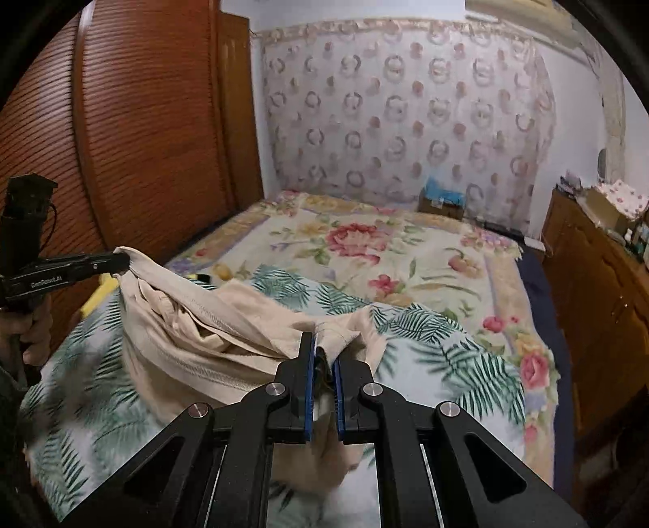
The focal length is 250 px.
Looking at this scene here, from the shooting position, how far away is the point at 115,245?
73.0cm

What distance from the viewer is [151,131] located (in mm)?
721

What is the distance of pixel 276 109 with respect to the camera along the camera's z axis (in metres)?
1.702

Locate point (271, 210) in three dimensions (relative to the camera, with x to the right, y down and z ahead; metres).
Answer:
(-0.273, -0.363, 1.300)

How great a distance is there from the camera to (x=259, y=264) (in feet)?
3.028

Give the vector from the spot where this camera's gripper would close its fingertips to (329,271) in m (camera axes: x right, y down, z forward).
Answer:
(0.026, -0.058, 0.766)

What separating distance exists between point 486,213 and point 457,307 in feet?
4.041

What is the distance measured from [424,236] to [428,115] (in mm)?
975

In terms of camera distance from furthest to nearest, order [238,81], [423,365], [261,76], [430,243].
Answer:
[261,76]
[238,81]
[430,243]
[423,365]

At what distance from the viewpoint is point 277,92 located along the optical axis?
5.274ft

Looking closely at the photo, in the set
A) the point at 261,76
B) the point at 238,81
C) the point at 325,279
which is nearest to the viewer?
the point at 325,279

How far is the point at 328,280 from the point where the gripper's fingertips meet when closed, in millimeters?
732

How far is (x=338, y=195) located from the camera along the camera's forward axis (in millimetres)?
1963

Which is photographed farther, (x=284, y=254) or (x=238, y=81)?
(x=238, y=81)

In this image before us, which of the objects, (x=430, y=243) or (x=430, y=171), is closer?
(x=430, y=243)

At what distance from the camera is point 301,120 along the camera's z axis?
170.1 centimetres

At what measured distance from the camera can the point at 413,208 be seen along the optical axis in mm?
1768

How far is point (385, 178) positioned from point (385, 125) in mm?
408

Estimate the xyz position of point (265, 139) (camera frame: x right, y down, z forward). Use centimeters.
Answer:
(-48.4, -119.5, 190.2)

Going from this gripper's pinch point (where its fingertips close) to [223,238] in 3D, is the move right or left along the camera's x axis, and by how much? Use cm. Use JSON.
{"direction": "left", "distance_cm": 43.8}

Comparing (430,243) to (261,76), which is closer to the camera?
(430,243)

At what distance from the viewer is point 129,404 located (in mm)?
214

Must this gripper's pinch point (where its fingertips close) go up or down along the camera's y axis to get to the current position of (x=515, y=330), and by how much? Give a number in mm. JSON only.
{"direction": "down", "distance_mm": 136}

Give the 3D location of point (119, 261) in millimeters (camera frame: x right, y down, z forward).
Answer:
(-269, -21, 253)

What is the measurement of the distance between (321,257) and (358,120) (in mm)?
1246

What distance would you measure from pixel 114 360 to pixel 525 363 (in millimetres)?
962

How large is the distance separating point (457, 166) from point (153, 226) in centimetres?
185.2
